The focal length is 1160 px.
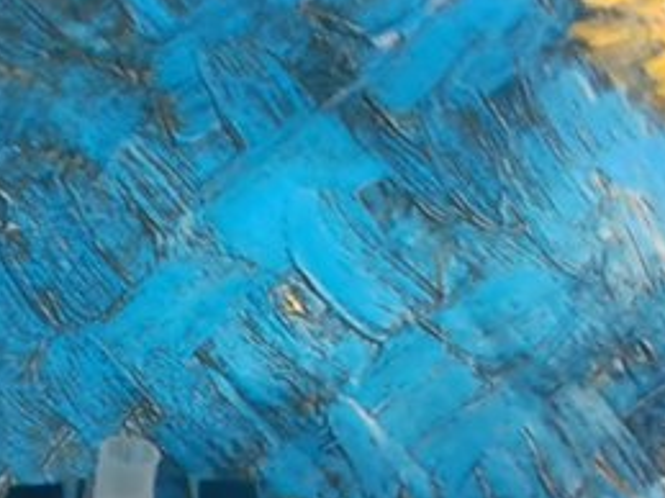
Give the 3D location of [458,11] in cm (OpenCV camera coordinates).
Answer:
(2.8, -5.3, 26.5)

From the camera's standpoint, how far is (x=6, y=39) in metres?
0.25

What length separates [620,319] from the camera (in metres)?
0.29

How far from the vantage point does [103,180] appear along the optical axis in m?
0.26

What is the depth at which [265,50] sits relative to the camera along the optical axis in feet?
0.85

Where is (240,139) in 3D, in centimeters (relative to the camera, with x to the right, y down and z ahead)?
(-2.1, -2.5, 26.6)

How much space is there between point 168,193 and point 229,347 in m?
0.04

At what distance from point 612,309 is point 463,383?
3.9cm

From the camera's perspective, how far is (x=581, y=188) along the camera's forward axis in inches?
11.13

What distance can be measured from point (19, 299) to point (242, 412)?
2.40 inches

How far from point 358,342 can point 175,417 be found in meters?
0.05

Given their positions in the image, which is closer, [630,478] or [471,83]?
[471,83]

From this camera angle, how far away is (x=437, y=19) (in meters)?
0.27

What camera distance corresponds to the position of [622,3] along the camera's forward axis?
0.27m

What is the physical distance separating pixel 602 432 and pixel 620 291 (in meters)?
0.04

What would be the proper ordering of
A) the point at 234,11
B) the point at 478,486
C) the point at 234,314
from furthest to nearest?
the point at 478,486
the point at 234,314
the point at 234,11

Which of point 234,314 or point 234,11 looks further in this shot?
point 234,314

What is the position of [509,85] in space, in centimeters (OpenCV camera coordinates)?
(4.0, -3.7, 27.3)

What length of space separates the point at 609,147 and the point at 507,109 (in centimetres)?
2.6

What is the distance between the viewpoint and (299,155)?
0.27 m

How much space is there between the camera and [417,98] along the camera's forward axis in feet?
0.89

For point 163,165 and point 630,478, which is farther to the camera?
point 630,478

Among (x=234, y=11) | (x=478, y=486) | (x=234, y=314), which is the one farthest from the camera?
(x=478, y=486)
